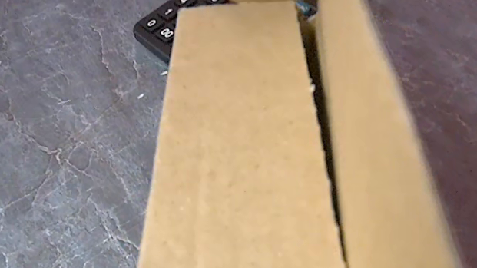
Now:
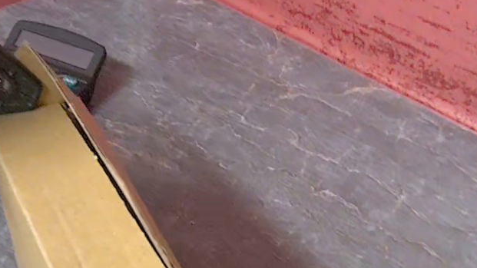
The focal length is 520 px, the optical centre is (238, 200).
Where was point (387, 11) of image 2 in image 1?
out of view
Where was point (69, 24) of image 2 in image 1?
out of view
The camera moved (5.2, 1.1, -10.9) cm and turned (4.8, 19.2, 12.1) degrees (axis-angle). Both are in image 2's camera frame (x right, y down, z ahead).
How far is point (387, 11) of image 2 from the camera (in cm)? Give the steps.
Match in image 1: out of view, so can't triangulate
Estimated depth ≈ 54.0 cm
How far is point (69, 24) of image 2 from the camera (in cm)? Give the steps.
Match in image 1: out of view, so can't triangulate
Estimated depth ≈ 63.9 cm
